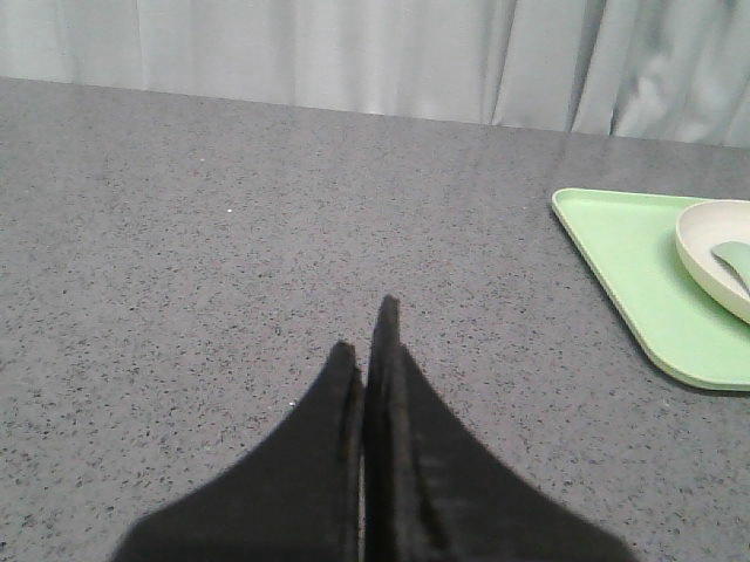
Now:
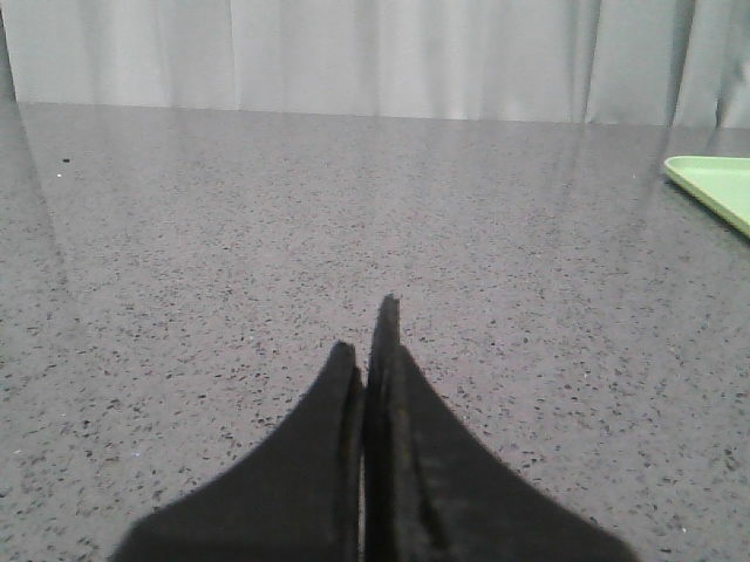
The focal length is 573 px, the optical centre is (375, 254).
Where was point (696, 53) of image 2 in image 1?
[598, 66]
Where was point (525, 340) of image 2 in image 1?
hidden
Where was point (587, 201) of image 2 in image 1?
[479, 241]
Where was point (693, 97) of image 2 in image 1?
[592, 107]
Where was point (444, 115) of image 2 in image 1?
[360, 109]
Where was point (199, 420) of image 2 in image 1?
[108, 538]
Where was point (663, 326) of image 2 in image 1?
[519, 405]
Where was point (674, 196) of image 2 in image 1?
[555, 234]
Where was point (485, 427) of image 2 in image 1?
hidden
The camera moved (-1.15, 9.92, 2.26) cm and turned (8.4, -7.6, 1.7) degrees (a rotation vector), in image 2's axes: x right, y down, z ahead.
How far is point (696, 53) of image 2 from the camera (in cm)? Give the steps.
Match in image 1: (598, 66)
Lens distortion: small
Without the rotation = (598, 66) rotated by (-8.4, 7.6, -1.7) degrees = (675, 139)
Parallax in y = 139 - 53 = 86 px
Pixels from centre = 139 - 254 = -115 px
Depth = (focal length * move down - pixels from centre * move ahead) / parallax = (573 * 9.92 - (-115) * 2.26) / 86 = (5684.16 - (-259.9)) / 86 = 5944.06 / 86 = 69.1 cm
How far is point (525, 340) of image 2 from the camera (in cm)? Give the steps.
Match in image 1: hidden, so can't triangulate
Depth: about 27.7 cm
